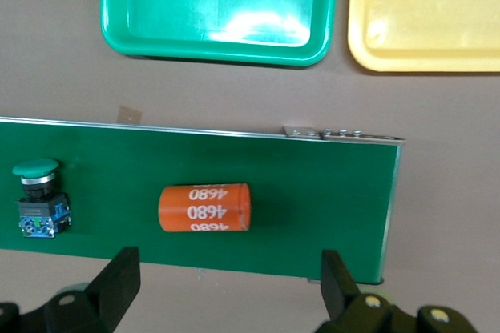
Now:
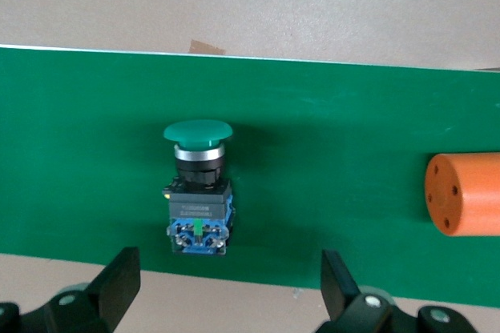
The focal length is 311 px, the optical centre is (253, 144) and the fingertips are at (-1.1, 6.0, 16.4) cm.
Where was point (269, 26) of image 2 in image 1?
[172, 98]
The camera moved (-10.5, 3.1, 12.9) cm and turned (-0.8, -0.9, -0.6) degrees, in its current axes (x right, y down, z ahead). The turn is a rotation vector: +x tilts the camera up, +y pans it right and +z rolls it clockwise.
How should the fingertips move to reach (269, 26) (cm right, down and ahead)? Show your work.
Match in image 1: (172, 98)
Lens distortion: small
With the camera's turn undone = (172, 98) rotated by (0.8, 0.9, 0.6) degrees = (178, 93)
Disparity in x = 178 − 269 = -91 px
Pixels from centre = 178 − 253 = -75 px
Depth = (focal length × move right − pixels from centre × move ahead) / disparity = (311 × (-10.5) − (-75) × 12.9) / (-91) = (-3265.5 − (-967.5)) / (-91) = -2298 / (-91) = 25.3 cm
Right of the camera = (x − centre x) × depth / focal length = (269 − 253) × 25.3 / 311 = 1.3 cm
Down from the camera = (y − centre y) × depth / focal length = (26 − 144) × 25.3 / 311 = -9.6 cm
Offset = (right, down, depth) − fingertips = (1.3, -9.6, 25.3) − (-1.1, 6.0, 16.4) = (2.4, -15.6, 8.9) cm
Between the fingers? no
